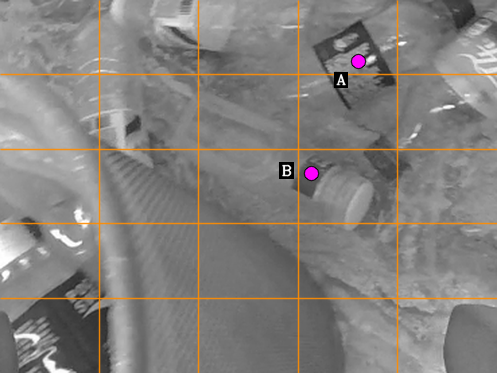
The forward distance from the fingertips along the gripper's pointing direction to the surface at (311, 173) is 26.1 centimetres.
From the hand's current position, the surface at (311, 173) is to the right.
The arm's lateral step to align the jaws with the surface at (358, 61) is 9.6 centimetres to the right.
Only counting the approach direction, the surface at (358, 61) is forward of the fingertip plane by 29.5 centimetres.
